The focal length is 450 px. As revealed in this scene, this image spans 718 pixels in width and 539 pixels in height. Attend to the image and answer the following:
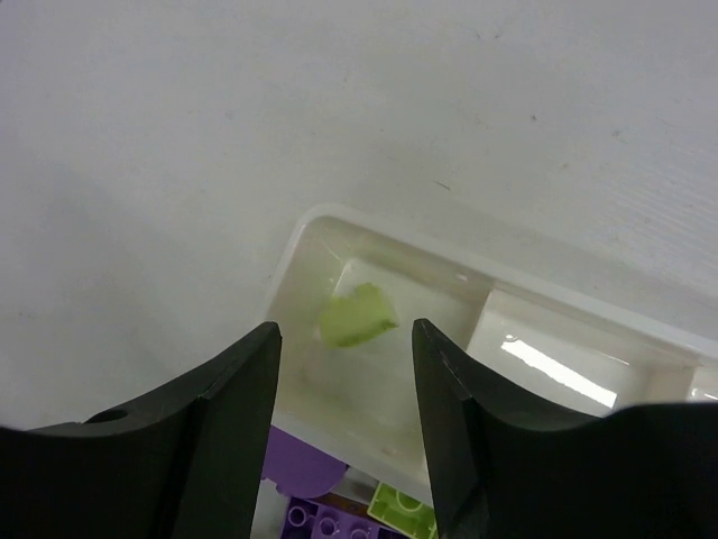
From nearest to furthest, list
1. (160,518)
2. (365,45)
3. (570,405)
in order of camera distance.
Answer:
(160,518) → (570,405) → (365,45)

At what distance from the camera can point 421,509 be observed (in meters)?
0.207

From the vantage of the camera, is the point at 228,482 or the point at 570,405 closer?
the point at 228,482

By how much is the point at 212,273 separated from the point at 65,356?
0.112m

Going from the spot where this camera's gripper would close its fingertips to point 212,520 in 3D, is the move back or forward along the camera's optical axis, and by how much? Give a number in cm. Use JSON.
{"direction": "back", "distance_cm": 6.8}

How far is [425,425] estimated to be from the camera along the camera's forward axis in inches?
4.59

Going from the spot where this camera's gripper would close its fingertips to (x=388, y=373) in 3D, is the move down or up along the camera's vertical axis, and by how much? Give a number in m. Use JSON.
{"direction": "down", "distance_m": 0.035}

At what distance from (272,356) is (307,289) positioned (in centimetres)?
9.5

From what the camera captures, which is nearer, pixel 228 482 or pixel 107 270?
pixel 228 482

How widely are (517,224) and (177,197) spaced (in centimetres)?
21.3

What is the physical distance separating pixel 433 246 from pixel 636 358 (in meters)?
0.117

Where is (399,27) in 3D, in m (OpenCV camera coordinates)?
(0.025, -0.158, 0.284)

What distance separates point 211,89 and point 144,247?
4.59 inches

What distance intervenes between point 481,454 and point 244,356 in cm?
6.5

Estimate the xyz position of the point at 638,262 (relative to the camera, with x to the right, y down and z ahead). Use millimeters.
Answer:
(145, -6, 230)

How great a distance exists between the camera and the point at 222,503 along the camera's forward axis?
86 millimetres

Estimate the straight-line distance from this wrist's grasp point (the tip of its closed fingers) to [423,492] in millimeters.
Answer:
76

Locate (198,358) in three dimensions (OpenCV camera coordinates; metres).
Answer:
(-0.098, 0.051, 0.265)

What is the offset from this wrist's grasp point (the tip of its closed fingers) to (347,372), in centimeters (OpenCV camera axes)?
(-0.3, 3.5, 9.5)

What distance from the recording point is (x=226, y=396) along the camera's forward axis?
0.089m

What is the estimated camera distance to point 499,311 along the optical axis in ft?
0.771

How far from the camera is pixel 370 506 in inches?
8.25

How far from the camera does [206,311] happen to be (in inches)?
10.61

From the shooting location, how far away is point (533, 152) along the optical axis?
25.2cm

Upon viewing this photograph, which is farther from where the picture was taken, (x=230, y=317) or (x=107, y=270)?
(x=107, y=270)

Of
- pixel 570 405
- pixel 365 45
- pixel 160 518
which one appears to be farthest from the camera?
pixel 365 45

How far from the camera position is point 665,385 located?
7.69 inches
